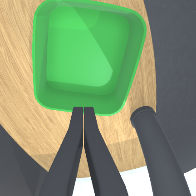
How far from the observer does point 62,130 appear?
431 mm

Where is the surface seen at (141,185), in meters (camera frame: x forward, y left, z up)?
(0.554, -0.246, -0.464)

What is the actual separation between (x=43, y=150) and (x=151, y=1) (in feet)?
4.31

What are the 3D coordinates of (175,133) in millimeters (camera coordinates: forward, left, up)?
(1782, -1276, -556)

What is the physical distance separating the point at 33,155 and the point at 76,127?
1.917 feet

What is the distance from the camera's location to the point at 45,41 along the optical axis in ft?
0.81

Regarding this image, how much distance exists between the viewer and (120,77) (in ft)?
1.03

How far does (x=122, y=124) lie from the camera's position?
0.43 meters

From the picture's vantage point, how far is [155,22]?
0.93 m

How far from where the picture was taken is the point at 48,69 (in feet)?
1.00

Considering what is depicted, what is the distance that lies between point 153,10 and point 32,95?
1141 mm

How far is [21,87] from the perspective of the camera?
32.7 cm

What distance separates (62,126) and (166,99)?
4.422 ft

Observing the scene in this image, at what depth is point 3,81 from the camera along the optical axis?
310mm

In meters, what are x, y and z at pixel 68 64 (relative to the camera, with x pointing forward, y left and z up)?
(0.303, 0.071, 0.082)

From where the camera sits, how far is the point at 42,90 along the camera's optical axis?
28.2 centimetres
